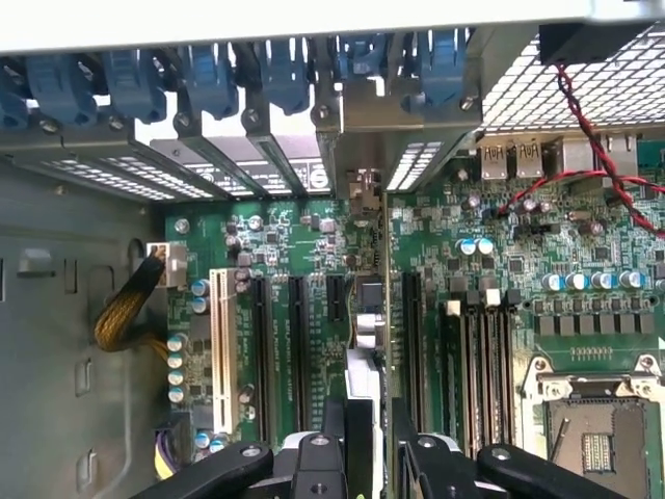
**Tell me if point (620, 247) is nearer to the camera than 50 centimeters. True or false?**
True

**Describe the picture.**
A black gripper reaches into an open computer case with a green circuit board, expansion slots, a processor socket and blue plastic latches along the top.

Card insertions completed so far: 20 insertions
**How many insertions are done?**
20 insertions

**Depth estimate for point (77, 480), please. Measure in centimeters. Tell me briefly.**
16.4 centimeters, roughly.

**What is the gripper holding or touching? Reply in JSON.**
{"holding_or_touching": "a thin upright circuit card, seen edge-on"}

